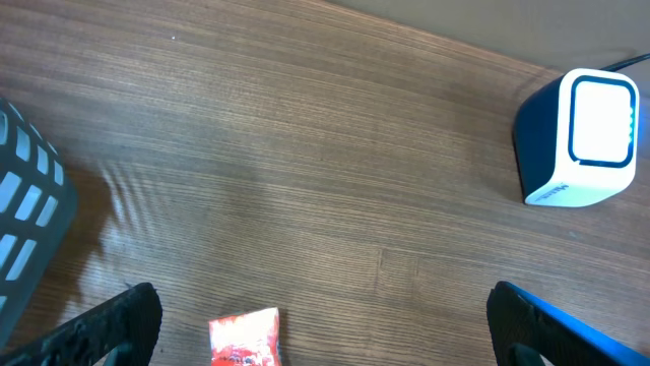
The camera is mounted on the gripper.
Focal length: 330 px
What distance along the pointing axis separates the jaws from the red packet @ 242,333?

3.8 in

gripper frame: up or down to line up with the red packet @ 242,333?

Down

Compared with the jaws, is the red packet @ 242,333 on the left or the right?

Left

